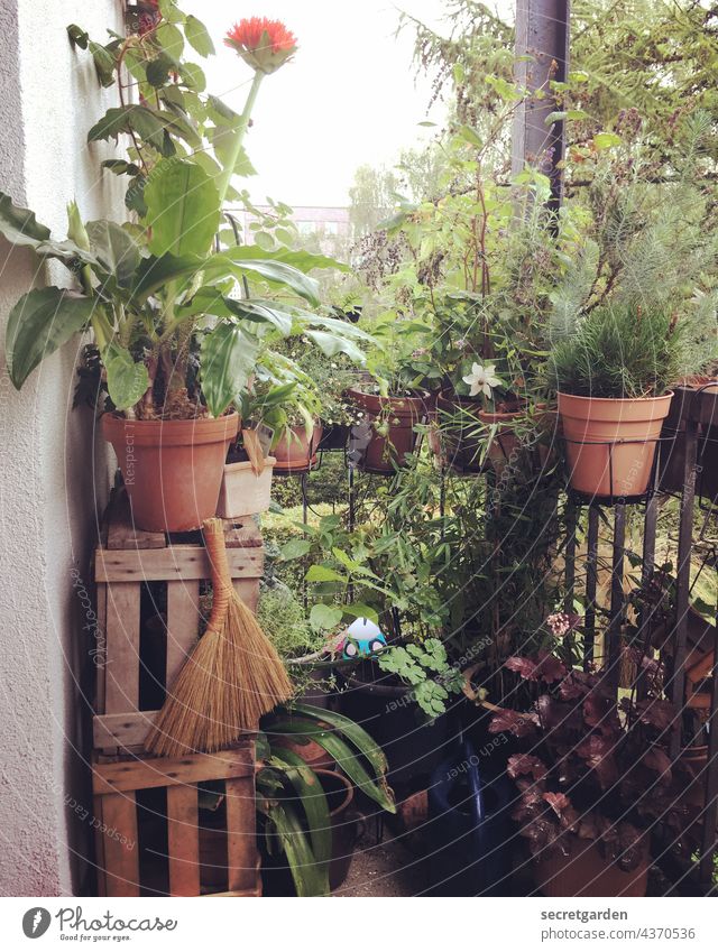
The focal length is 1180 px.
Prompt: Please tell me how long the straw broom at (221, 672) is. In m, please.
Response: 0.42

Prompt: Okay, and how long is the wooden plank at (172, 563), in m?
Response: 0.30

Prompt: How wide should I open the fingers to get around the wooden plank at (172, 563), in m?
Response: 0.06

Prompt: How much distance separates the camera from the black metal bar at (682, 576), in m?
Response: 2.31

